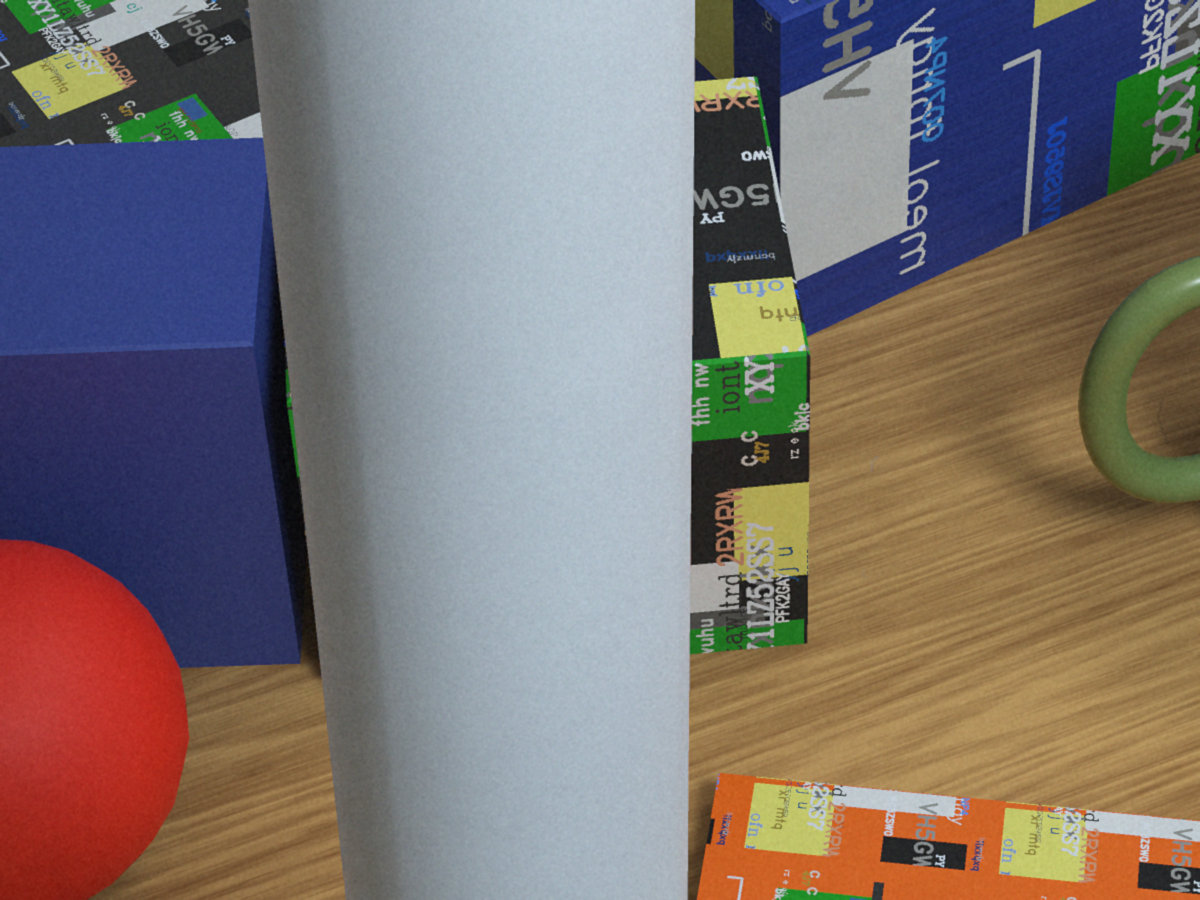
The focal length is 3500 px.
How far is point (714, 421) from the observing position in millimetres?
700

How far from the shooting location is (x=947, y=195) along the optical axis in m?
0.813

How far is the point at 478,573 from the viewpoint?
1.210 feet

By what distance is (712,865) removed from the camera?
0.699 meters

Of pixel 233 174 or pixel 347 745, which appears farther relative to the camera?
pixel 233 174

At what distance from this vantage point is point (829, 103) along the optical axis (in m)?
0.770

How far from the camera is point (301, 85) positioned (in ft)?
1.082

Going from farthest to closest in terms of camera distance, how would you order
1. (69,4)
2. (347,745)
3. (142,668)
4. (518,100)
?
(69,4), (142,668), (347,745), (518,100)

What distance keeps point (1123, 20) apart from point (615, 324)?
483 mm

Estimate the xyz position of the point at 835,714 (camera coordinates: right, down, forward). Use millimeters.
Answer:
(50, 56, 738)

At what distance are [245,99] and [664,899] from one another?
0.438 metres

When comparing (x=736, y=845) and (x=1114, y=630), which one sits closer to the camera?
(x=736, y=845)

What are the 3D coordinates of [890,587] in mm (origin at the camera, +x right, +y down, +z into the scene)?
(63, 30, 763)

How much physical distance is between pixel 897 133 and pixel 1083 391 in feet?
0.316

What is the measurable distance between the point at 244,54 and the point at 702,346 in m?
0.202

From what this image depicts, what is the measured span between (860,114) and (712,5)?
0.135 feet

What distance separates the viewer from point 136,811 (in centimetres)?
67.9

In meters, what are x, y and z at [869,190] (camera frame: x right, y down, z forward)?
(0.061, -0.059, 0.796)

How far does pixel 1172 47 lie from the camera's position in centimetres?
82.5

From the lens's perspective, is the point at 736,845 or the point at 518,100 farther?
the point at 736,845

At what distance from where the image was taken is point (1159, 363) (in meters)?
0.808

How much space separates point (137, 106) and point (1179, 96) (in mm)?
249

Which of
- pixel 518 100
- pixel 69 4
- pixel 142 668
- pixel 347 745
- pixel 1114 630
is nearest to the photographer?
pixel 518 100
